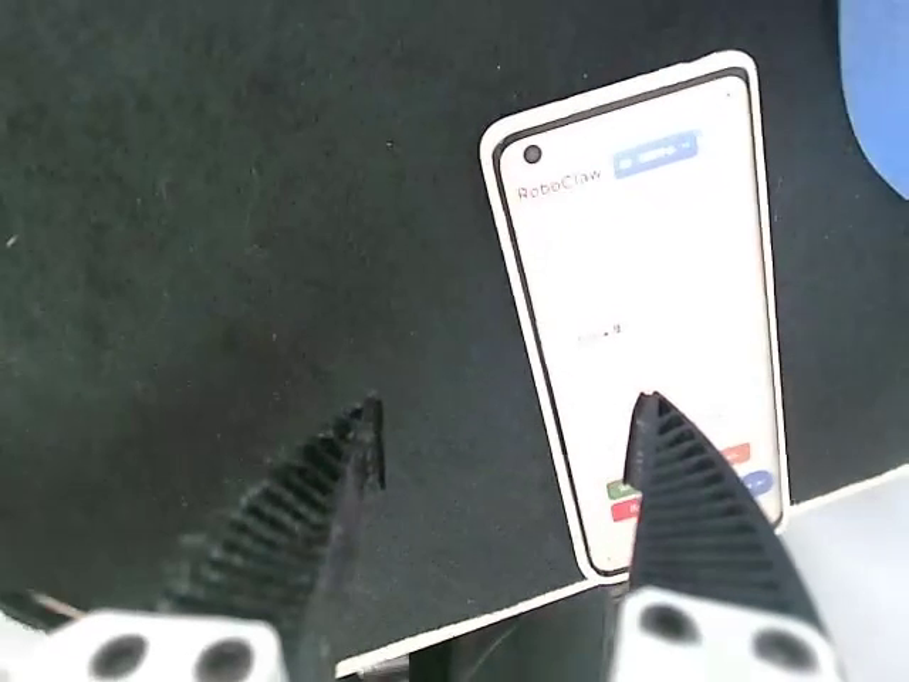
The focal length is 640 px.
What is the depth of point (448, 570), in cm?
22.3
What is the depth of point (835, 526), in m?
0.232
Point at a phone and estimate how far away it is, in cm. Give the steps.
Position in the image: (648, 306)
Endpoints: (523, 338), (776, 320)
Size in the image = √((776 - 523)² + (338 - 320)²) = 254 px
True size ≈ 7.5 cm
Depth = focal length × true size / size in the image = 640 × 7.5 / 254 = 18.9 cm
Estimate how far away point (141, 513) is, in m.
0.206
